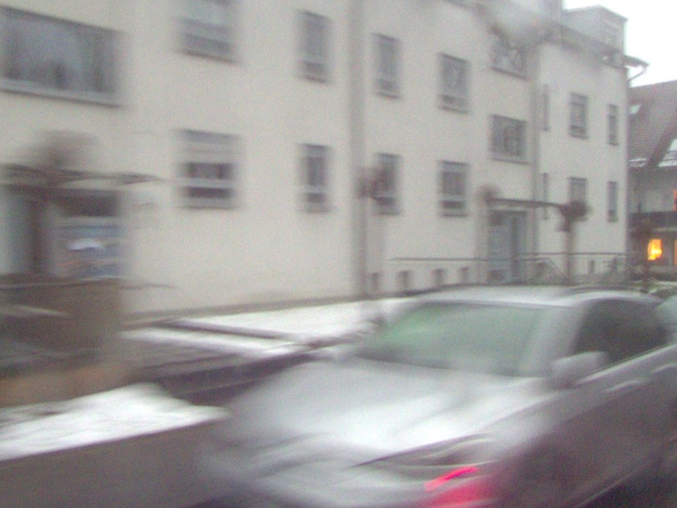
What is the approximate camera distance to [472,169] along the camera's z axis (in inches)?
771

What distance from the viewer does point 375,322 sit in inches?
198

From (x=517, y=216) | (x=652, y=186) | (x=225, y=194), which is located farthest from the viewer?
(x=652, y=186)

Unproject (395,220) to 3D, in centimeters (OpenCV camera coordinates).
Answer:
(135, -78, 1707)

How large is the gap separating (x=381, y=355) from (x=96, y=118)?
8.45m

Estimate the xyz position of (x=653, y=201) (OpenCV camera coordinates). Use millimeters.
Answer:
(18369, -2946, 42453)

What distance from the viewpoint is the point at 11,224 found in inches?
502

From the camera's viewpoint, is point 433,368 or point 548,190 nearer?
point 433,368

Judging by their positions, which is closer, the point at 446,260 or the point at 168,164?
the point at 168,164

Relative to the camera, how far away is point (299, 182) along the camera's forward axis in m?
14.7

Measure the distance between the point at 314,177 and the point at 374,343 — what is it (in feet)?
34.9

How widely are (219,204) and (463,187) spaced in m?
8.81

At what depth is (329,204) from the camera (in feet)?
50.6

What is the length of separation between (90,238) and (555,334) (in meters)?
8.99

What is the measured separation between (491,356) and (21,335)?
429 cm

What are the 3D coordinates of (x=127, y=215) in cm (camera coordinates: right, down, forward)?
(-372, -65, 1176)

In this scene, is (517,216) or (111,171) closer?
(111,171)

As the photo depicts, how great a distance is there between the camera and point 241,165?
44.5 feet

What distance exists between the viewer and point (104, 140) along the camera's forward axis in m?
11.4

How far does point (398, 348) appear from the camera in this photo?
460 centimetres

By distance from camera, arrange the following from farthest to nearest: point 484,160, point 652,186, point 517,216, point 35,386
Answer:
point 652,186, point 517,216, point 484,160, point 35,386

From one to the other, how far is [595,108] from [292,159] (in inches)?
589

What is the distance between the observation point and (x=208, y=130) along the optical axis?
1301 centimetres
